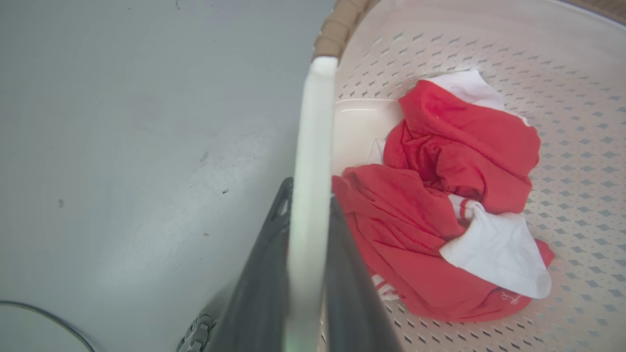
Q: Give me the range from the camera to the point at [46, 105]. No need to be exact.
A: 0.30 metres.
